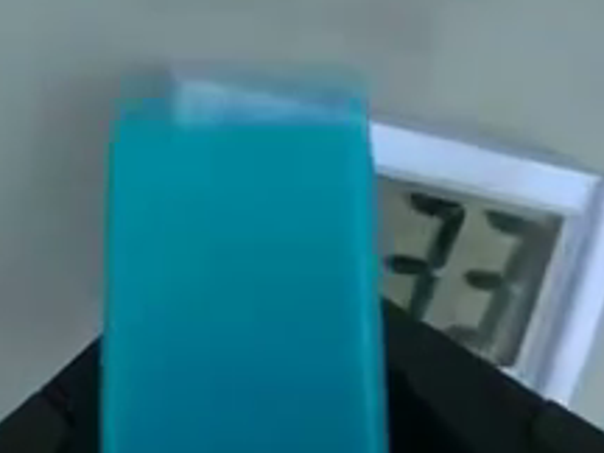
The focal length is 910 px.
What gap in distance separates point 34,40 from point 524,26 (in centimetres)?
6.8

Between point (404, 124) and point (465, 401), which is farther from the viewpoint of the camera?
point (404, 124)

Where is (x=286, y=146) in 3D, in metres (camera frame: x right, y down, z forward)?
(-0.001, -0.006, 0.067)

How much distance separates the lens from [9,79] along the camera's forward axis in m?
0.11

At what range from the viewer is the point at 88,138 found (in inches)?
4.60

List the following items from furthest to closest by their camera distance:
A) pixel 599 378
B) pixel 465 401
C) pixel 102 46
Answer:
pixel 599 378 > pixel 102 46 > pixel 465 401

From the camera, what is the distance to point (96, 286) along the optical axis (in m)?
0.12

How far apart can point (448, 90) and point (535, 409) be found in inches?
2.50

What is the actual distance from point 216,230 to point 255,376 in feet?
0.03

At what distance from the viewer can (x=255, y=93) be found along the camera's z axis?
0.400 feet

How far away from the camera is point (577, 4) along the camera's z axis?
133mm

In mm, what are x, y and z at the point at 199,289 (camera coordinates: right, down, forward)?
(-7, 4, 63)

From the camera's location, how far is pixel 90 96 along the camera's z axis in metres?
0.12

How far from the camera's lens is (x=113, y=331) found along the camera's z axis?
0.06 m

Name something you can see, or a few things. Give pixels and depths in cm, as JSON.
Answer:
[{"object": "flat teal block", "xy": [247, 325], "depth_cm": 6.3}, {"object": "grey number display", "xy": [479, 261], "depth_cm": 13.1}]

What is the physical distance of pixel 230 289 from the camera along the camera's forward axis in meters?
0.06

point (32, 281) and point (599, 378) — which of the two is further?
point (599, 378)
